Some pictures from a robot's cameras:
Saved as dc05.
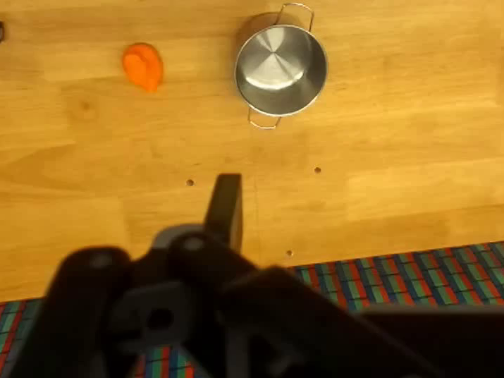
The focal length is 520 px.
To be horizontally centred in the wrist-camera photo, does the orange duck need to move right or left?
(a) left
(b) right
(b) right
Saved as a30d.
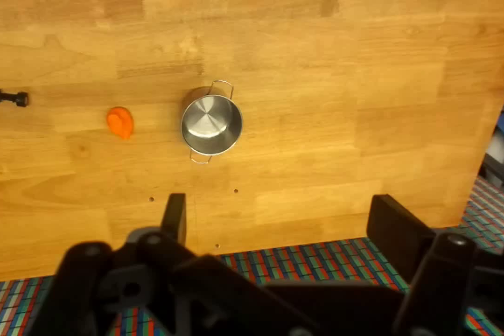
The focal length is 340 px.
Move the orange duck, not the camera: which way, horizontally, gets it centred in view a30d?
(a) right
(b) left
(a) right
